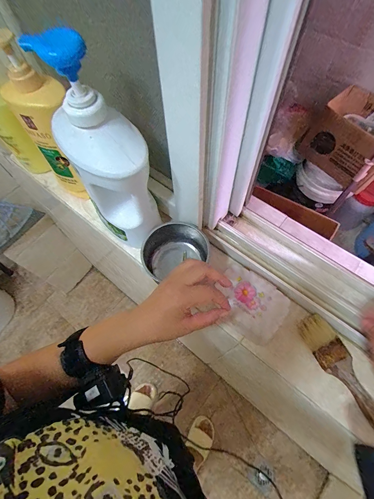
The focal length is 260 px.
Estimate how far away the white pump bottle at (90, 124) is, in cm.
32.9
